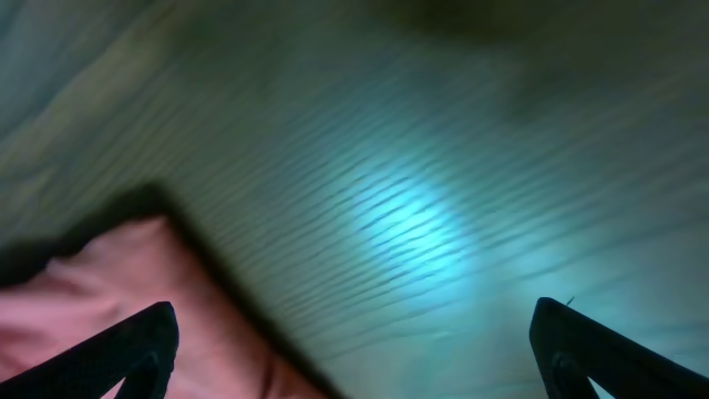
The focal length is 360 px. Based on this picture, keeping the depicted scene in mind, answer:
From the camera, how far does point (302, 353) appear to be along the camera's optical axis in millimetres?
206

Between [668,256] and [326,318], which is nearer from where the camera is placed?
[668,256]

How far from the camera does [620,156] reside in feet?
0.429

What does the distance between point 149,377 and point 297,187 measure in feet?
0.292

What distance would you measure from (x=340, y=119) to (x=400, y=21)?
0.040 meters

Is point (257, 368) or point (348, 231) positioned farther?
point (257, 368)

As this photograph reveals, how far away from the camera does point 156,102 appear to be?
5.75 inches

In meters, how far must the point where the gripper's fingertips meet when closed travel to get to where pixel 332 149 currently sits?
0.075

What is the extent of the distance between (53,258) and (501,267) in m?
0.235

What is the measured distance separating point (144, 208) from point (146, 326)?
108mm

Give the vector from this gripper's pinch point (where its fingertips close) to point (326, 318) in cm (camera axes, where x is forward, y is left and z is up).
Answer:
(9.6, 1.3, -2.9)

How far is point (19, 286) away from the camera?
211 millimetres

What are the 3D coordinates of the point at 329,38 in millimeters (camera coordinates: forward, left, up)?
(126, 8, 56)

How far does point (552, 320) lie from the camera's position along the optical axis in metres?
0.086

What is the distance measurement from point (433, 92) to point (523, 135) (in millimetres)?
37

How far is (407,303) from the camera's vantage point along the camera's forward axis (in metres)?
0.178

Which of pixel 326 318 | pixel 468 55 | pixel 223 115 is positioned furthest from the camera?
pixel 326 318

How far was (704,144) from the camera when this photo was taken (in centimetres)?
12.5

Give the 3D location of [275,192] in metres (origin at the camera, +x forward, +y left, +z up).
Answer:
(0.158, 0.033, 0.003)

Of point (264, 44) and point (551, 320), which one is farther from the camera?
point (264, 44)

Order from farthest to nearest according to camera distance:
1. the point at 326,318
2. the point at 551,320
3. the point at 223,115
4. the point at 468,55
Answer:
the point at 326,318
the point at 223,115
the point at 468,55
the point at 551,320

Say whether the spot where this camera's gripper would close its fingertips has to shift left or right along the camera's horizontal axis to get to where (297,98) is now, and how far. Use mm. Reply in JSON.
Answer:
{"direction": "left", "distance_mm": 20}

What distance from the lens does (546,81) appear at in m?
0.122

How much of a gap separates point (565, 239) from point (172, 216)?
17.8 cm

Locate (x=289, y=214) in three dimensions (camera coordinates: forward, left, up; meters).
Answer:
(0.163, 0.028, -0.007)

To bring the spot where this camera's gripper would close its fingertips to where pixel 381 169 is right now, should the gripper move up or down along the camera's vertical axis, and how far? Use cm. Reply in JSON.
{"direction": "up", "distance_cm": 4.7}

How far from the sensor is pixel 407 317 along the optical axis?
18.3 centimetres
